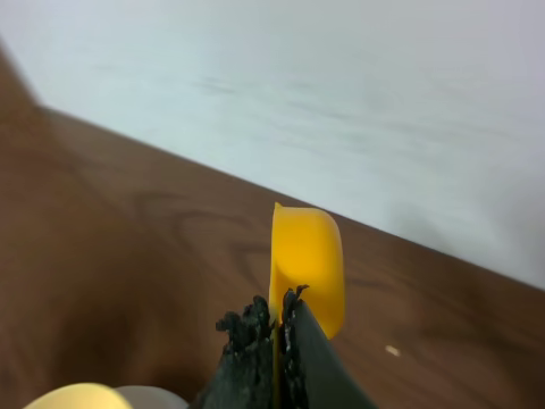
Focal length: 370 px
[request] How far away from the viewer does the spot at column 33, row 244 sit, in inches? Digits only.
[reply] 20.2
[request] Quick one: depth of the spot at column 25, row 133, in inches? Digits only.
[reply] 30.5
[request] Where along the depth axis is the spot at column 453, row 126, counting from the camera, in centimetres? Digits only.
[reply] 29.2
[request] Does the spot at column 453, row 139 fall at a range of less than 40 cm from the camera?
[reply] yep
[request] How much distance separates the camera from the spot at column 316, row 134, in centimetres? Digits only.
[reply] 38.7
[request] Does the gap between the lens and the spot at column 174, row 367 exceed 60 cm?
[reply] nope
